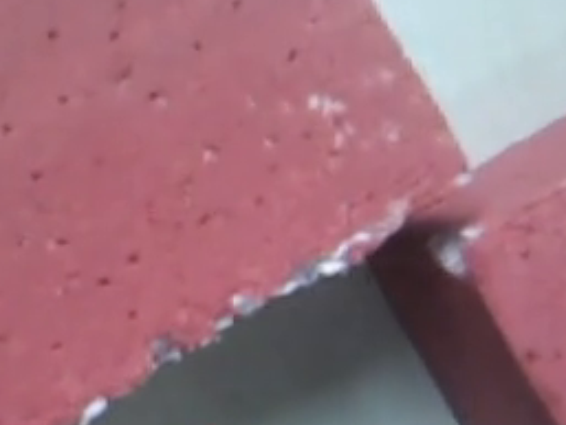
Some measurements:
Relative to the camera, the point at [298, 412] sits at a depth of 0.19 m.
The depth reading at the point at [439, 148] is 0.15 m.
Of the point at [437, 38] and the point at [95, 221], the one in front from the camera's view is the point at [95, 221].
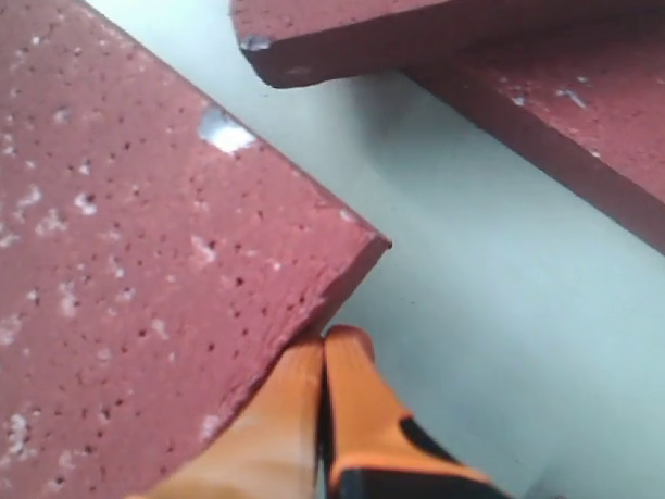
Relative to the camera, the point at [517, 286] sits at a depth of 0.27 m.
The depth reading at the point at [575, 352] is 0.26 m.
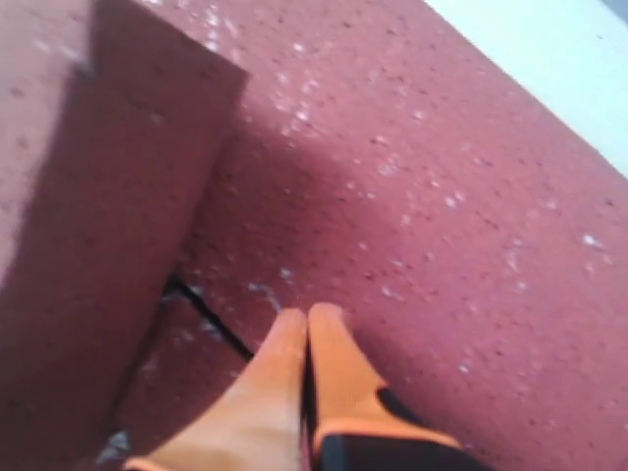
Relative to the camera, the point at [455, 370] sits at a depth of 0.14 m.
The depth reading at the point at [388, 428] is 0.07 m.
